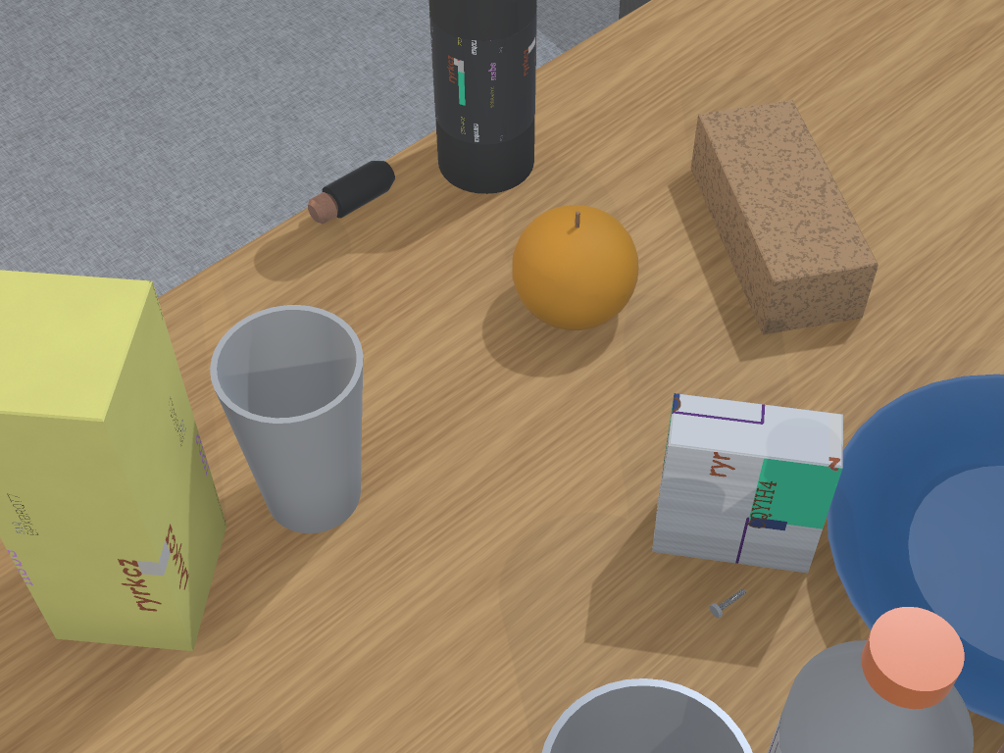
In this picture, how far from the camera is the plug at (352, 191)?
A) 82 cm
B) 127 cm
A
Which is closer to the camera if you compare the box at (102, 463) and the bolt at (722, 606)?
A) the bolt
B) the box
B
What's the z-distance of pixel (512, 124) from the camera?
A) 80 cm
B) 136 cm
C) 47 cm
A
What's the depth to pixel (578, 265)?
A) 26 cm
B) 72 cm
C) 43 cm
B
